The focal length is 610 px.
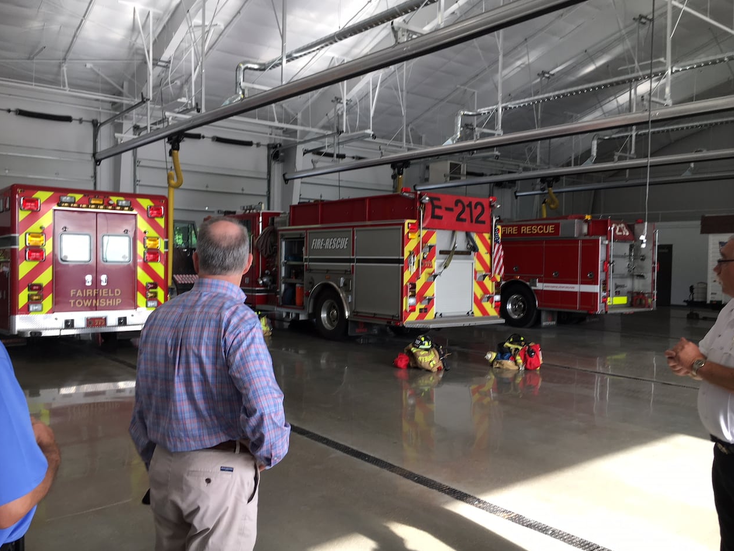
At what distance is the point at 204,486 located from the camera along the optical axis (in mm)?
1994

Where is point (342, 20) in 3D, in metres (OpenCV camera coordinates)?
(-0.54, -5.49, 13.15)

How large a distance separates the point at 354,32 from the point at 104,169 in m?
9.48

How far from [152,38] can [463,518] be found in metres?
12.2

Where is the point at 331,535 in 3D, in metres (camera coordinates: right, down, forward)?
(-0.20, 1.47, 3.47)

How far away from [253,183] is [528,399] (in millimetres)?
13912

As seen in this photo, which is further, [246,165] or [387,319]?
[246,165]

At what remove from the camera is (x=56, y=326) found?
8350mm

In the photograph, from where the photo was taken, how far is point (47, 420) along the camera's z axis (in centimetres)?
571

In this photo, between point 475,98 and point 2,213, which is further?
point 475,98

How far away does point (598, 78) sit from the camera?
62.7ft

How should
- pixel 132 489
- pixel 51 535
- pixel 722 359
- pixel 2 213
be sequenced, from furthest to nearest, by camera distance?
pixel 2 213 → pixel 132 489 → pixel 51 535 → pixel 722 359

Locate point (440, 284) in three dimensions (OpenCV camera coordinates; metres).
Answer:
(1.21, 0.15, 10.01)

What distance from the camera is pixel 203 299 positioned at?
208 cm

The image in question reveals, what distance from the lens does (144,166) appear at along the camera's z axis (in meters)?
16.6

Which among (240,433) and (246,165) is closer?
(240,433)

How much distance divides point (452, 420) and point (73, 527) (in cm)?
355

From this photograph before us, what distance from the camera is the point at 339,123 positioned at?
1751 centimetres

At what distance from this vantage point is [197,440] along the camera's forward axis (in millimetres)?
2011

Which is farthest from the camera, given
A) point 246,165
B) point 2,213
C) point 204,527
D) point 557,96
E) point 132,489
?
point 246,165

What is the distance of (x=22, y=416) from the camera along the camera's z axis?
1.28m

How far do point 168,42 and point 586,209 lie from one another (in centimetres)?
2038

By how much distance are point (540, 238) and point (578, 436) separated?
8.50 m
